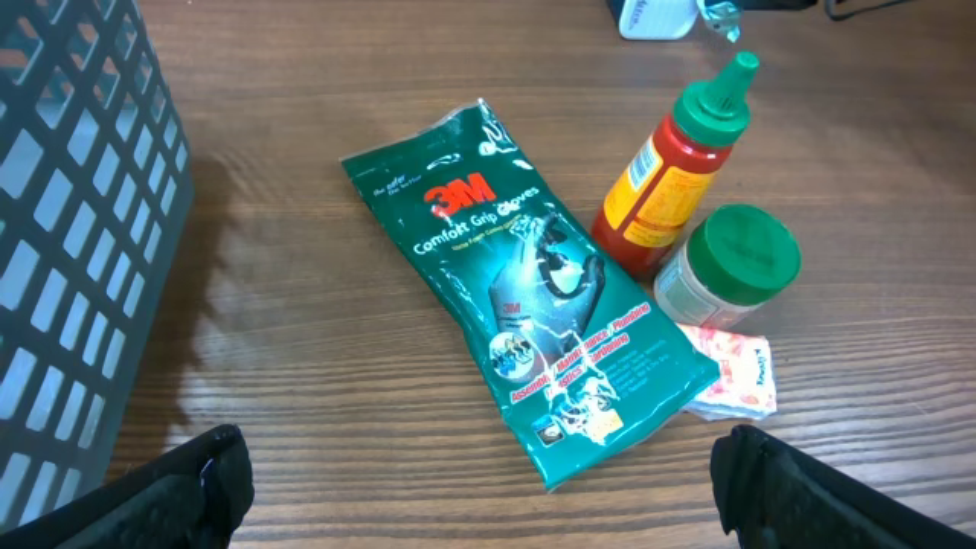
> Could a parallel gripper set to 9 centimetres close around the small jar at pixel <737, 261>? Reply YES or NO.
YES
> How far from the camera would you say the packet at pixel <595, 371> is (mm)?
319 millimetres
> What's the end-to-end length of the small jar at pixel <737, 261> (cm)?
9.3 centimetres
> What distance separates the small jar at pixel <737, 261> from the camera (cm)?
30.9 centimetres
